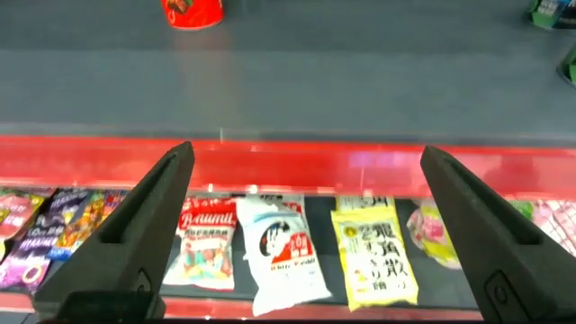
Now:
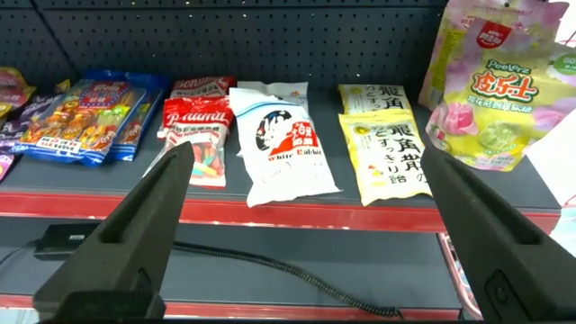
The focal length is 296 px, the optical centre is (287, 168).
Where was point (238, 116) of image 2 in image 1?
[244, 226]
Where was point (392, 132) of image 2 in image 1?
[377, 234]
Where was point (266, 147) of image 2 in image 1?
[268, 253]
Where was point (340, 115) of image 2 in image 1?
[332, 212]
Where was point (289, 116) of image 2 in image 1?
[287, 227]
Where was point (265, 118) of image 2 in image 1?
[268, 229]
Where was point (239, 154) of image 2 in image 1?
[245, 258]
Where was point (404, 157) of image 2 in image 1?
[386, 262]
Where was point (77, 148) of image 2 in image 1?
hidden
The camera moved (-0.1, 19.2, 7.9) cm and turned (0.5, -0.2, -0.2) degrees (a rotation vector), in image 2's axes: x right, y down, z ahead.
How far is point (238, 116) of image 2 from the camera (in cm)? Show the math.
In image 1: (244, 226)
Lens distortion: small
Without the rotation = (244, 226) rotated by (-0.5, 0.2, 0.2) degrees = (245, 229)
Disparity in y = 229 - 116 = 113 px
Pixels from centre = 229 - 168 = 61 px
Depth = (focal length * move down - pixels from centre * move ahead) / disparity = (296 * 19.2 - 61 * 7.9) / 113 = (5683.2 - 481.9) / 113 = 5201.3 / 113 = 46.0 cm
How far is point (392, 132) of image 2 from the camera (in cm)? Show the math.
In image 1: (377, 234)
Lens distortion: small
Without the rotation = (377, 234) rotated by (-0.5, 0.2, 0.2) degrees = (378, 237)
Disparity in y = 237 - 132 = 105 px
Pixels from centre = 237 - 168 = 69 px
Depth = (focal length * move down - pixels from centre * move ahead) / disparity = (296 * 19.2 - 69 * 7.9) / 105 = (5683.2 - 545.1) / 105 = 5138.1 / 105 = 48.9 cm
